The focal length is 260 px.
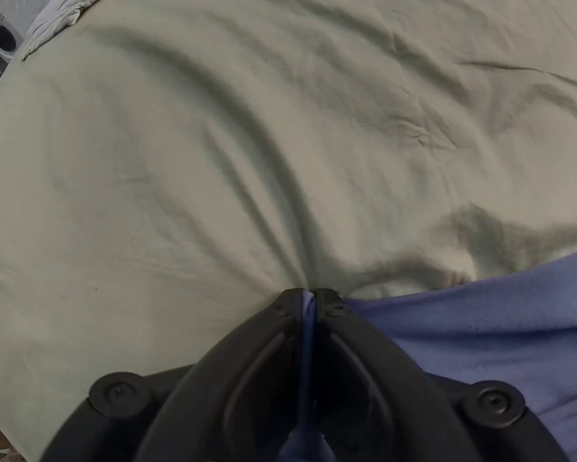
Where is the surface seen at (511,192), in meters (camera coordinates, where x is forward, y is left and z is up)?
(0.083, -0.096, 0.012)

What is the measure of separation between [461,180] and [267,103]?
9.3cm

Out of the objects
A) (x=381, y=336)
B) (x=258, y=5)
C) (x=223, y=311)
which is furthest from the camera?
(x=258, y=5)

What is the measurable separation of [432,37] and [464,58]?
0.075ft

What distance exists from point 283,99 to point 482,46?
0.127 metres

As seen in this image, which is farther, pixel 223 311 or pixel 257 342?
pixel 223 311

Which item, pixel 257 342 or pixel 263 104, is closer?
pixel 257 342

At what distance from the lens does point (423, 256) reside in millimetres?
87

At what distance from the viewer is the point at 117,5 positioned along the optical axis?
180mm

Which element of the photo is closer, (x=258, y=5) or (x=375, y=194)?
(x=375, y=194)

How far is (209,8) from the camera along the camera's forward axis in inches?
5.39

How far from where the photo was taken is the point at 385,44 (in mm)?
106

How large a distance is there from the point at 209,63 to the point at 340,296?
13.8cm

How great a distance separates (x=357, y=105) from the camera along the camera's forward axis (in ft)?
0.335

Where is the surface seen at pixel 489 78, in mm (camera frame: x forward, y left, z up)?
(92, -107, 77)

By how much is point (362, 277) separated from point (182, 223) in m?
0.077

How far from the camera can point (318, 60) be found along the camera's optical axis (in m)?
0.110

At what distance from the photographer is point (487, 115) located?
90 mm

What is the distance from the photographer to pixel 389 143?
0.096m

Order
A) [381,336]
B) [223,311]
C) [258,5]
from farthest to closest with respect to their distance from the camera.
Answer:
[258,5]
[223,311]
[381,336]

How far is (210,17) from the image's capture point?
13.4cm

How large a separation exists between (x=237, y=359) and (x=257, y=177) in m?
0.068

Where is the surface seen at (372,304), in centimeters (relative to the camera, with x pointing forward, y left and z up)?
(9.5, -3.2, -2.9)
